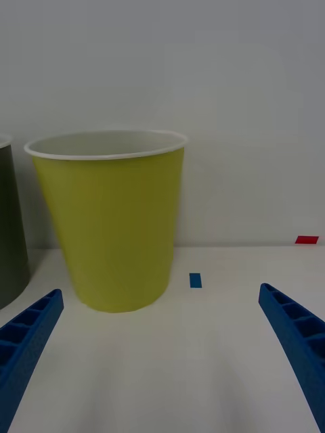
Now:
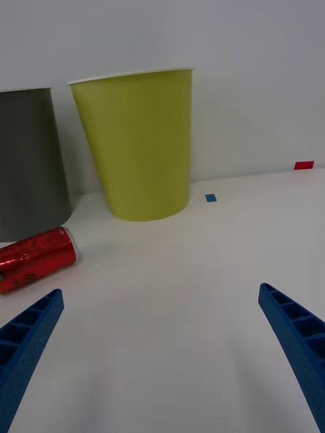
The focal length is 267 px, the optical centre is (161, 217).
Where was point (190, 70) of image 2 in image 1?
[182, 148]
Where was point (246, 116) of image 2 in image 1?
[247, 184]
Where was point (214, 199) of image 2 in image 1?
[199, 284]
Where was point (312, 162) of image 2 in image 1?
[316, 237]
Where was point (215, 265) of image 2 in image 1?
[185, 423]
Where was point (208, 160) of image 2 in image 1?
[198, 225]
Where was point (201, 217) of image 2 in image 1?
[179, 316]
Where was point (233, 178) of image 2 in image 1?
[226, 248]
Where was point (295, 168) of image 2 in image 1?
[297, 242]
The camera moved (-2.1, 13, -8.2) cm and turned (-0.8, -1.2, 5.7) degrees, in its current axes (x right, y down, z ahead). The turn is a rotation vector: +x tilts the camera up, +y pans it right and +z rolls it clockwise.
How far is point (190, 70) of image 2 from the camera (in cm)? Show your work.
Match in image 1: (182, 148)
Lens distortion: small
Without the rotation = (182, 148) rotated by (0.8, 1.2, -5.7) degrees = (181, 142)
Shift in y = 142 - 70 = 72 px
Pixels from centre = 142 - 217 = -75 px
Depth = (focal length * move down - pixels from centre * move ahead) / shift = (267 * 13 - (-75) * (-8.2)) / 72 = (3471 - 615) / 72 = 2856 / 72 = 39.7 cm
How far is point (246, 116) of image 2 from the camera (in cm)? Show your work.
Match in image 1: (247, 184)
Lens distortion: small
Without the rotation = (247, 184) rotated by (0.8, 1.2, -5.7) degrees = (249, 171)
Shift in y = 171 - 116 = 55 px
Pixels from centre = 171 - 217 = -46 px
Depth = (focal length * move down - pixels from centre * move ahead) / shift = (267 * 13 - (-46) * (-8.2)) / 55 = (3471 - 377.2) / 55 = 3093.8 / 55 = 56.3 cm
